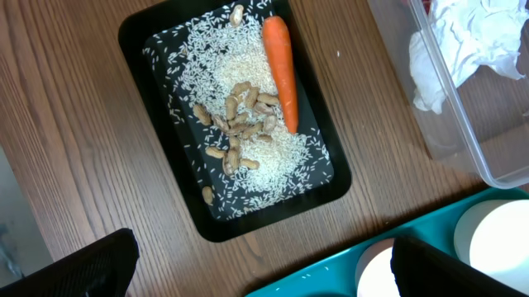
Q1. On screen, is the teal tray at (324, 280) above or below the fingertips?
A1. below

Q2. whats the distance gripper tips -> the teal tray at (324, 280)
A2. about 298 mm

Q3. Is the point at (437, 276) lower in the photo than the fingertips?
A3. yes

